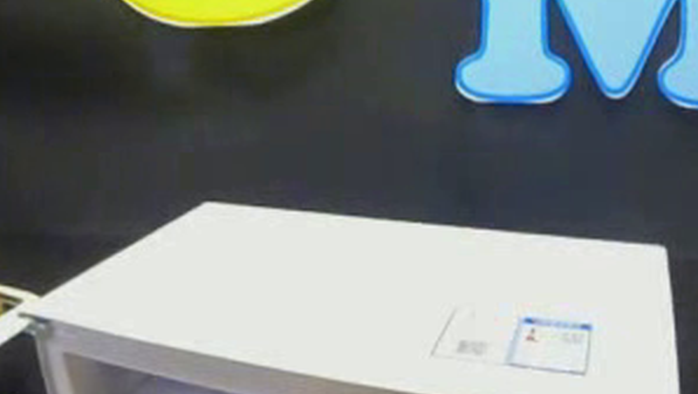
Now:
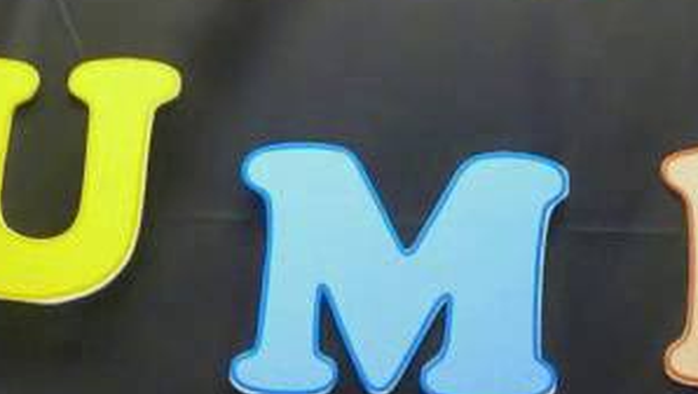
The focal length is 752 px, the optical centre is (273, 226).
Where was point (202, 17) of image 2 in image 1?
out of view
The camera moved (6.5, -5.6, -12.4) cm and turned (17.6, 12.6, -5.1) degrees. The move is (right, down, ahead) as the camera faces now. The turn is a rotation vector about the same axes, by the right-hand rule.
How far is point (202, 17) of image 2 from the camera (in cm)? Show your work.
Match in image 1: out of view, so can't triangulate
Estimated depth ≈ 89.4 cm
